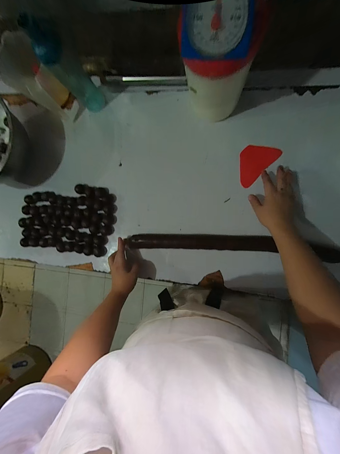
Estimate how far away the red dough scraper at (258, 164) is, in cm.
56.4
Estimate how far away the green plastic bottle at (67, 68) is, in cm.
54.1
